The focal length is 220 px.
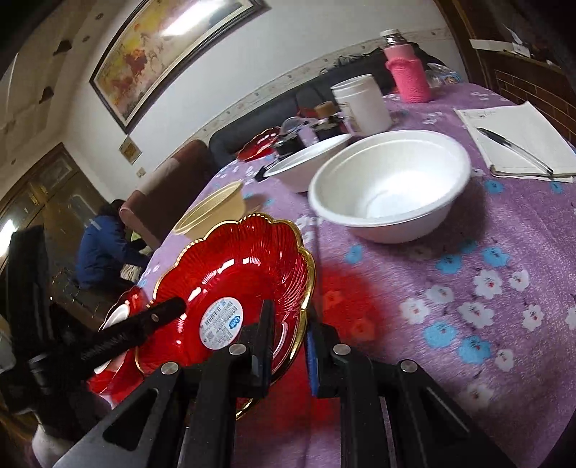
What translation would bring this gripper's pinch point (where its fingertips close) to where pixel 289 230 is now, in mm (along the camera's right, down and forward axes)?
(3, -49, 25)

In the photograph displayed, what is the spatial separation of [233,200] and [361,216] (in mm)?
191

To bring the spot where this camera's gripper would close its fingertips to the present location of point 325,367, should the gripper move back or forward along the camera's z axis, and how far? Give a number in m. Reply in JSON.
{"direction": "back", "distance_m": 0.059}

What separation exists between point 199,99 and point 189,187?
797 mm

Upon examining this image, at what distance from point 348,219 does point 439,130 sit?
0.28m

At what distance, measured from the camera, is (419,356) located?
4.18 inches

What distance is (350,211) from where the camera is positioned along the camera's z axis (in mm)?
215

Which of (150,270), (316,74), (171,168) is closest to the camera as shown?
(150,270)

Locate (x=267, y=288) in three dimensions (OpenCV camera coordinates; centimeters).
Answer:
(-1.3, 3.0, 16.2)

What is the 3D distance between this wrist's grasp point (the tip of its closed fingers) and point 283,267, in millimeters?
37

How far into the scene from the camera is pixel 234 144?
4.907ft

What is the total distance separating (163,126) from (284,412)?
2343 millimetres

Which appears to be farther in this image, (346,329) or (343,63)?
(343,63)

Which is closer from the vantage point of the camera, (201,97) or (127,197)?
(201,97)

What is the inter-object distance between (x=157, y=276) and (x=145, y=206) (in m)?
1.09

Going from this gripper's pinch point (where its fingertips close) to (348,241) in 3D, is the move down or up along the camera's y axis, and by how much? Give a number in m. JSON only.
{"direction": "up", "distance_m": 0.043}

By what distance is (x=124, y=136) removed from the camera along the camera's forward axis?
1.76 meters

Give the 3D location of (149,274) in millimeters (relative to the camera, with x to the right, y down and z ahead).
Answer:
(-296, 59, 421)

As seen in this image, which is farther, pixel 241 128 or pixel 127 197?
pixel 127 197

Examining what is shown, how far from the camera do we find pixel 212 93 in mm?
1423

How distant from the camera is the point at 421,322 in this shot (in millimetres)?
120

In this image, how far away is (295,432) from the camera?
0.11 m

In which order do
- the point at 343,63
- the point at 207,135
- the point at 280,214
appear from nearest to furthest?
the point at 280,214 → the point at 343,63 → the point at 207,135

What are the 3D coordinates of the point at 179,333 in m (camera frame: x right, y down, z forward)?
(-0.093, 0.076, 0.172)

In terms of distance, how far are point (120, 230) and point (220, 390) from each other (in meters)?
1.65

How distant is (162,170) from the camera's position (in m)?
1.38

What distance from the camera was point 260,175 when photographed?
440 mm
